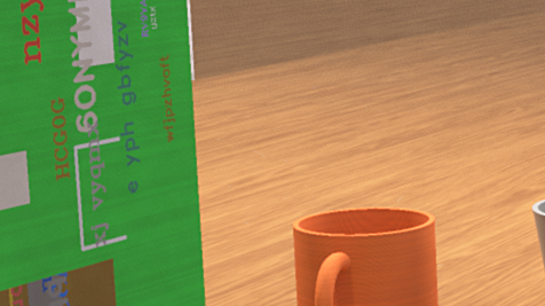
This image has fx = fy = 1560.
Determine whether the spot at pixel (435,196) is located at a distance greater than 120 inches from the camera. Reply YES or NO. NO.
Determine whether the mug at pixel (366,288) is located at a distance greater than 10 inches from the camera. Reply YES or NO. YES.
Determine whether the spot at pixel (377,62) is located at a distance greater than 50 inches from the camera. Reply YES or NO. YES.
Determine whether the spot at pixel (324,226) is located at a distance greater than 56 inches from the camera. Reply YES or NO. NO.
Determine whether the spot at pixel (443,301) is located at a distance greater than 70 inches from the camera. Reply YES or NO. NO.
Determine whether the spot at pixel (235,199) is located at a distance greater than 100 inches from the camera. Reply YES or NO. NO.
